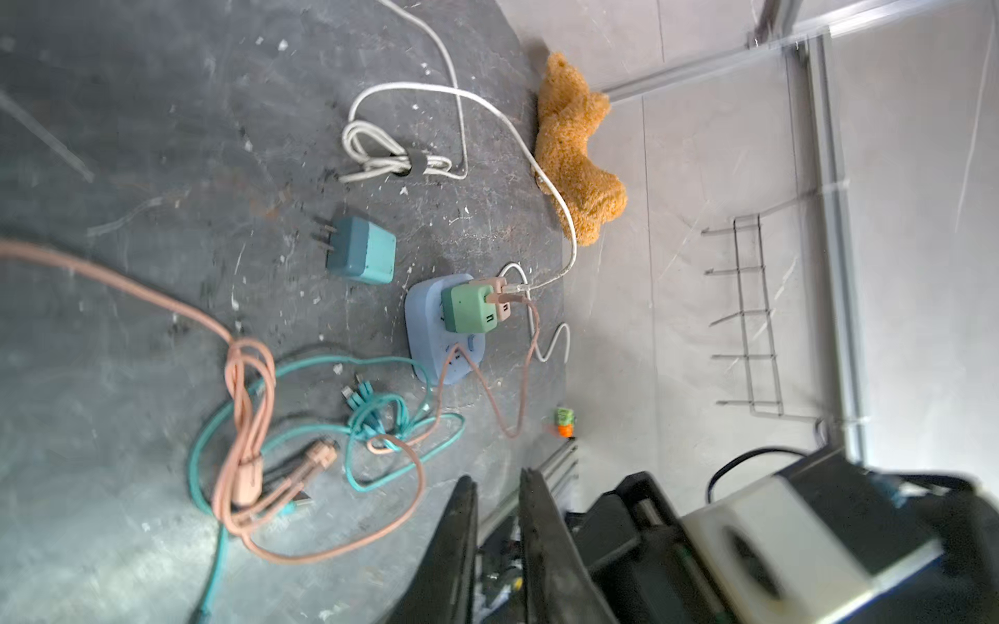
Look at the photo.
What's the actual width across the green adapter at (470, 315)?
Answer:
0.051 metres
